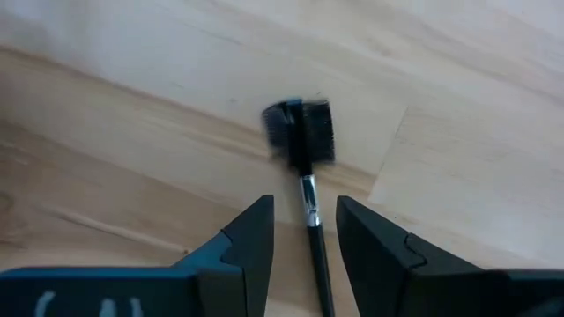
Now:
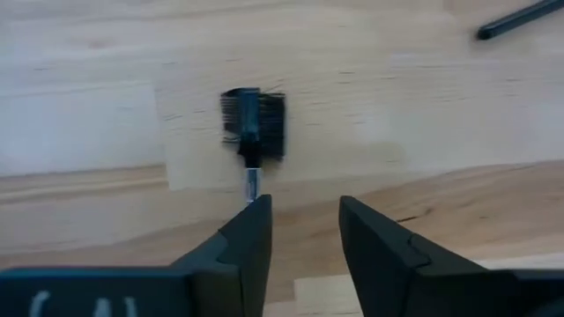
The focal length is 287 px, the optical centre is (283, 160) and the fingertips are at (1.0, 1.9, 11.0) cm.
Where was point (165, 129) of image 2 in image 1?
[393, 150]
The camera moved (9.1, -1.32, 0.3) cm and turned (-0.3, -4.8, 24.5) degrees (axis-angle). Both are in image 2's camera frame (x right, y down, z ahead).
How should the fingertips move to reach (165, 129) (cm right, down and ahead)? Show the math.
Same point in image 1: (393, 150)
Lens distortion: small
With the camera's turn undone = (393, 150) rotated by (0.3, 4.8, -24.5) degrees = (406, 97)
Disparity in x = 406 - 165 = 241 px
Pixels from centre = 406 - 283 = 123 px
Depth = (focal length × move right - pixels from centre × move ahead) / disparity = (287 × 9.1 - 123 × 0.3) / 241 = (2611.7 - 36.9) / 241 = 2574.8 / 241 = 10.7 cm
Right of the camera = (x - centre x) × depth / focal length = (165 - 283) × 10.7 / 287 = -4.4 cm
Down from the camera = (y - centre y) × depth / focal length = (129 - 160) × 10.7 / 287 = -1.2 cm
Offset = (right, down, depth) - fingertips = (-4.4, -1.2, 10.7) - (1.0, 1.9, 11.0) = (-5.4, -3.1, -0.3) cm
Would the fingertips close on that exact spot? no
